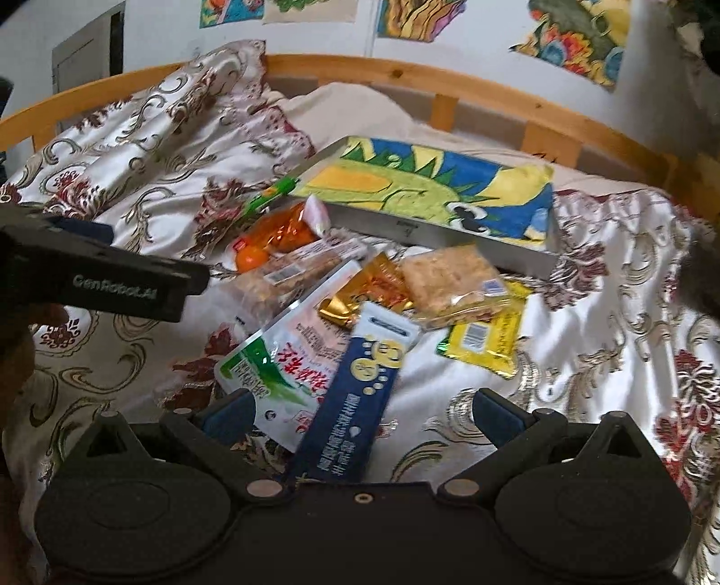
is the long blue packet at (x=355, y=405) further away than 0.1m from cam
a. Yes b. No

a.

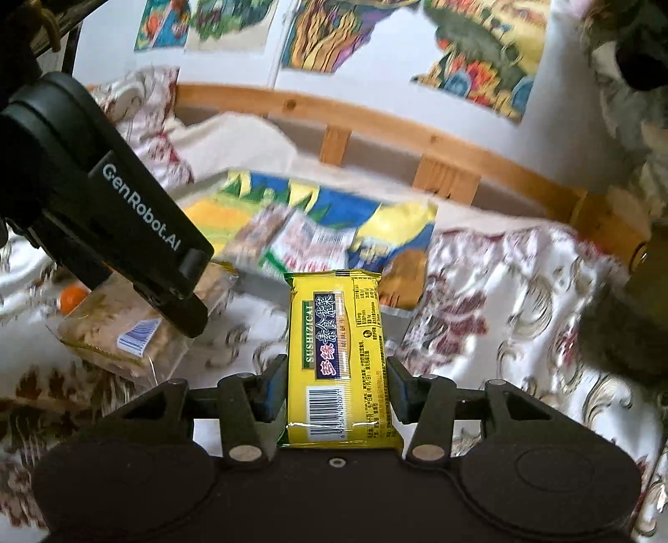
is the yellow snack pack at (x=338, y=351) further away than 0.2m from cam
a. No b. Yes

a.

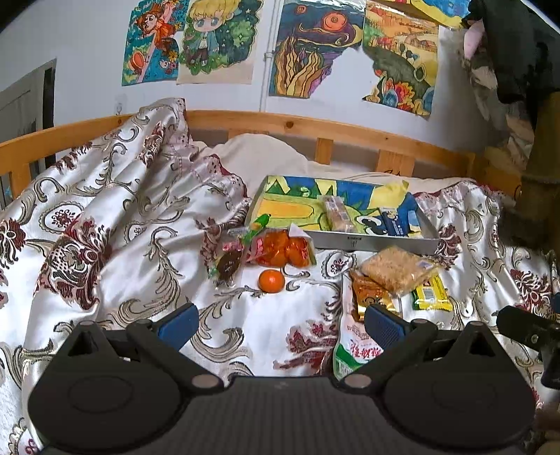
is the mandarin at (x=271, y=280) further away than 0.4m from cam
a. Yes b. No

b.

